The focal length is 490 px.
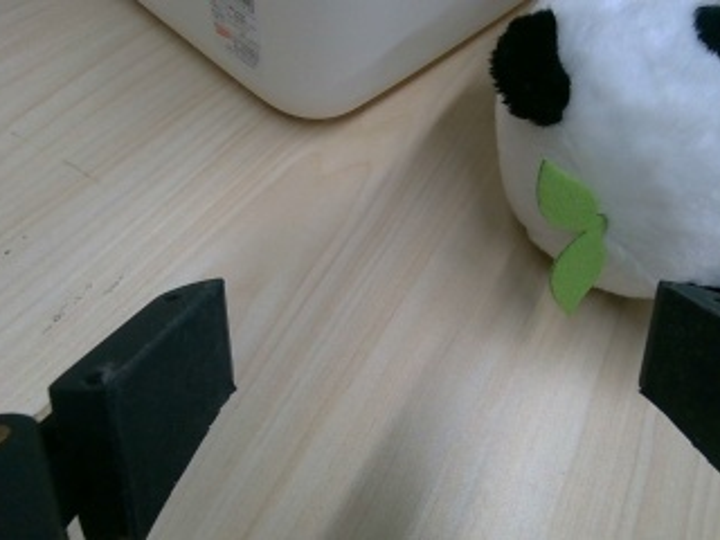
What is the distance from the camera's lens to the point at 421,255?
0.680ft

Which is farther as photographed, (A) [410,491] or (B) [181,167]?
(B) [181,167]

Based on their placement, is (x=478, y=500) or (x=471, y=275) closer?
(x=478, y=500)

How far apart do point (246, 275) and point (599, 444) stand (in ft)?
0.487

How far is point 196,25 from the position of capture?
22.2cm

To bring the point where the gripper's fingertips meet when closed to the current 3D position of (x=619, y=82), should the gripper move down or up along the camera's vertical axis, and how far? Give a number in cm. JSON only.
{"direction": "up", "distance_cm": 6.2}

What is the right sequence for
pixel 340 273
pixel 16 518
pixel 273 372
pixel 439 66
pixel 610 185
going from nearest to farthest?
pixel 16 518
pixel 610 185
pixel 273 372
pixel 340 273
pixel 439 66

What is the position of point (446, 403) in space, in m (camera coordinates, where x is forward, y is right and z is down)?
(0.177, 0.032, 0.049)

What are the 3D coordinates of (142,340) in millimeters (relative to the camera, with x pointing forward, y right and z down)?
(73, -32, 10)

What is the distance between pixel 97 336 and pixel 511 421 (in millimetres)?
150

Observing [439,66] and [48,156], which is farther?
[439,66]

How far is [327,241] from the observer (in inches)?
8.05

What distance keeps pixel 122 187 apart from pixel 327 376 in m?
0.115

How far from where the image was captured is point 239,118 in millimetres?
232

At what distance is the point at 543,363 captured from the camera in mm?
189

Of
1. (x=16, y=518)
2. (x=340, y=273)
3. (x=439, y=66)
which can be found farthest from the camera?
(x=439, y=66)

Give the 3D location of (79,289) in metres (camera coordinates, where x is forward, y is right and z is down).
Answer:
(0.182, -0.101, 0.007)

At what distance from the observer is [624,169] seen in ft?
0.473

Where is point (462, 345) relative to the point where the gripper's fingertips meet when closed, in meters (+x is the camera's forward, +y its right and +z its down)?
(0.077, 0.022, 0.023)

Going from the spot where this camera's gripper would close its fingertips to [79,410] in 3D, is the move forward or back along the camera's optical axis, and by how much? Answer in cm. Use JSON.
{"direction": "back", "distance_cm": 4.7}

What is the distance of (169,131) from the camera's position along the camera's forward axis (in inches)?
8.77

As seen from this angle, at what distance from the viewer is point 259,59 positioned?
0.203m

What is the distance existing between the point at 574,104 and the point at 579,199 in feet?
0.100

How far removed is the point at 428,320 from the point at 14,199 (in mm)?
168

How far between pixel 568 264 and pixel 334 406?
9.7 cm

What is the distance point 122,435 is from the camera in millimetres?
65

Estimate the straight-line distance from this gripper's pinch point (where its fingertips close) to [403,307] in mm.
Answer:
83
